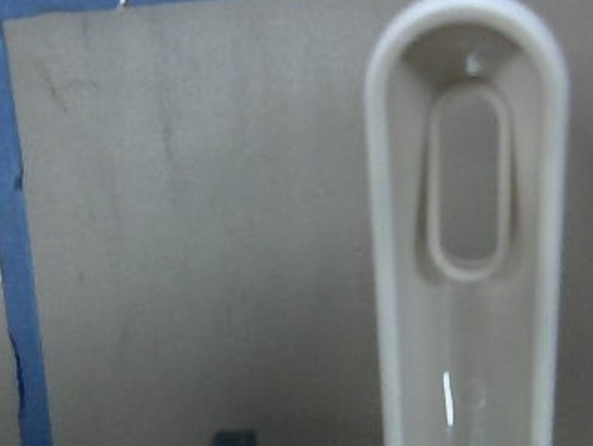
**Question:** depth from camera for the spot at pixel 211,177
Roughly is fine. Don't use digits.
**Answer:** twenty-three centimetres

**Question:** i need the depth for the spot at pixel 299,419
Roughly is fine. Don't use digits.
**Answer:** twenty-three centimetres

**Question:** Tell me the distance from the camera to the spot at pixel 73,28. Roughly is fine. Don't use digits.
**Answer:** twenty-four centimetres

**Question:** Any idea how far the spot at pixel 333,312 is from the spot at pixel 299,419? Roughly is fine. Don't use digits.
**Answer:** three centimetres

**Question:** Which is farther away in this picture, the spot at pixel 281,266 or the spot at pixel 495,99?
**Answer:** the spot at pixel 281,266

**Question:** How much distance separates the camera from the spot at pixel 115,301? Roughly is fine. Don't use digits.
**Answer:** twenty-four centimetres

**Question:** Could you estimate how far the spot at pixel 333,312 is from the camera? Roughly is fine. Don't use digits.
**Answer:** twenty-three centimetres

